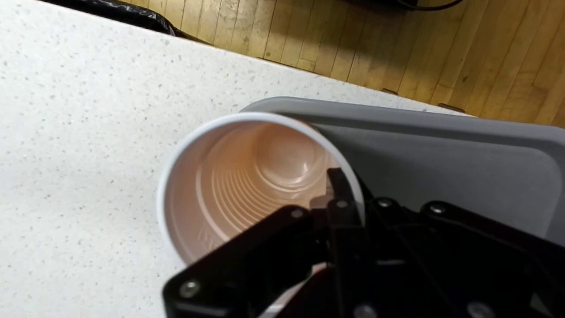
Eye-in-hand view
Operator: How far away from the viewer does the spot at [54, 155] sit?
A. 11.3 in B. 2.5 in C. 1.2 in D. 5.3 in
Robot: A.
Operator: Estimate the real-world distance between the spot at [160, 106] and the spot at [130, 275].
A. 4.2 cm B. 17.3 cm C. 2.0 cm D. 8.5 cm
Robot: B.
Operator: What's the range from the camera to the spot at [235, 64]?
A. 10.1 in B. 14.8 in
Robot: A.
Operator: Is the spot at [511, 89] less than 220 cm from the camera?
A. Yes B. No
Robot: A.
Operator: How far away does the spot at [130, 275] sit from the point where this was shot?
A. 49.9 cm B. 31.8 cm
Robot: B.
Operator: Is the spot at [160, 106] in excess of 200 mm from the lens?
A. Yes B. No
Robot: A.
